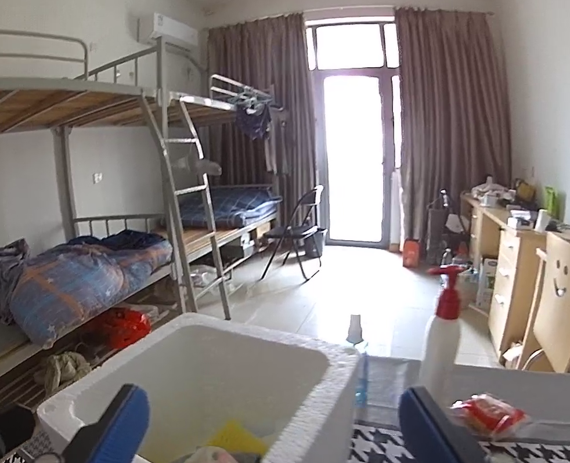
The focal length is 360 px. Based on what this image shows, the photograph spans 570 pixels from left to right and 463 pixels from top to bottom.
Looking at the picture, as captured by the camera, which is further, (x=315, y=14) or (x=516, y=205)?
(x=315, y=14)

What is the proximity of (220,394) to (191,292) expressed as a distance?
5.499ft

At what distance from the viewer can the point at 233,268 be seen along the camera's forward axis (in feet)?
10.905

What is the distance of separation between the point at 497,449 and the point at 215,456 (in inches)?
12.66

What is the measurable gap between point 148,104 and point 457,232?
8.489 feet

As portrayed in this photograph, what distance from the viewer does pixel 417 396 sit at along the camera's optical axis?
0.322ft

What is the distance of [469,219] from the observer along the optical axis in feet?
9.575

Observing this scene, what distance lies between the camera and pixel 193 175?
2155mm

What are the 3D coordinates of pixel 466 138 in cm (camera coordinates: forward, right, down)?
(326.0, 185.2, -102.7)

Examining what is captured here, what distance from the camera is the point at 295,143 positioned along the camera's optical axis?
12.443 feet

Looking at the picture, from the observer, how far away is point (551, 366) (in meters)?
0.971

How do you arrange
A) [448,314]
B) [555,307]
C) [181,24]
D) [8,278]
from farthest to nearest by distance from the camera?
[181,24]
[8,278]
[555,307]
[448,314]

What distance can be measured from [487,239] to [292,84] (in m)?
2.559

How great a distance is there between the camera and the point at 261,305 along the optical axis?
8.300ft

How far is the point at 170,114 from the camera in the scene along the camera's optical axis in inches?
87.95

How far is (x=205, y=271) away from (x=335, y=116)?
233.3cm

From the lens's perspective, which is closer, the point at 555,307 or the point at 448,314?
the point at 448,314

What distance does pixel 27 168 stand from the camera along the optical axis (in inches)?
77.33

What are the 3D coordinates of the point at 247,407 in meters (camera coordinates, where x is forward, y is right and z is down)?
(0.281, -0.032, 0.152)

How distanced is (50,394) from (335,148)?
3.508 m

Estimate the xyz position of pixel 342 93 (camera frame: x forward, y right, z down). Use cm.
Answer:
(373.8, 63.9, -156.3)

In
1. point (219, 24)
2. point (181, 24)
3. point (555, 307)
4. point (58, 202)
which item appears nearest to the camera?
point (555, 307)

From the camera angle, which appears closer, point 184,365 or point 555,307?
point 184,365
